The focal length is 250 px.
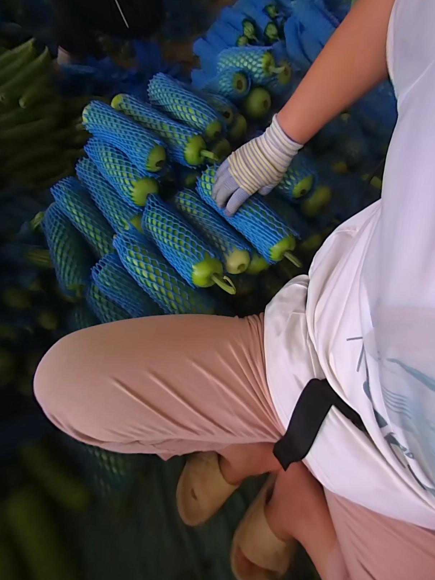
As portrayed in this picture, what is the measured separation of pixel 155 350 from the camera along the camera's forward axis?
336mm

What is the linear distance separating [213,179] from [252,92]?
0.30 m

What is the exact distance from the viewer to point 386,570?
0.27 m

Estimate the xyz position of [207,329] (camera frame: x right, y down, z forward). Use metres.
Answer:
(-0.013, 0.058, 0.374)

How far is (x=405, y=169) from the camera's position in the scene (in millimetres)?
164

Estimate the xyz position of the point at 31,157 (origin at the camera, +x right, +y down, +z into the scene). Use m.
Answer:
(-0.729, -0.524, 1.003)

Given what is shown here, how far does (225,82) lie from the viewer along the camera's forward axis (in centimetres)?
57.2

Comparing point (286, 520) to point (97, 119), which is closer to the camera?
point (286, 520)

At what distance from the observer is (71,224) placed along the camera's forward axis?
0.56 m

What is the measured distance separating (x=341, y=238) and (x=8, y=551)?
29.00 inches

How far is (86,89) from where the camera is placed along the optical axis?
42.00 inches

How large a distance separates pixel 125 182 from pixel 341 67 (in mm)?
389

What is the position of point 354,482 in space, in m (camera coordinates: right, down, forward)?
(0.137, 0.192, 0.249)

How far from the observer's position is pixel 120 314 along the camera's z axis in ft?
1.65

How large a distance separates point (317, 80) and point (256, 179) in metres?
0.15

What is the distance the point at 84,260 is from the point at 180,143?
0.31 metres

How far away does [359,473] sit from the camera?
24.3 cm

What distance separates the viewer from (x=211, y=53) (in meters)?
1.00

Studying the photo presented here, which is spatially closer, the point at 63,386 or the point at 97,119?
the point at 63,386

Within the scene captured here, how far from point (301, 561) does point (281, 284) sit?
1.707 ft

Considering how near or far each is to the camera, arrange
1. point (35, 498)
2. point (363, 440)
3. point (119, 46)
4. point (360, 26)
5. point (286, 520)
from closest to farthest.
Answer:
point (363, 440) < point (360, 26) < point (286, 520) < point (35, 498) < point (119, 46)

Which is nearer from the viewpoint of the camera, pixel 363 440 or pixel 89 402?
pixel 363 440

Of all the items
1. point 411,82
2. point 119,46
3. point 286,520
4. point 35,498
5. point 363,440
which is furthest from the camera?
point 119,46
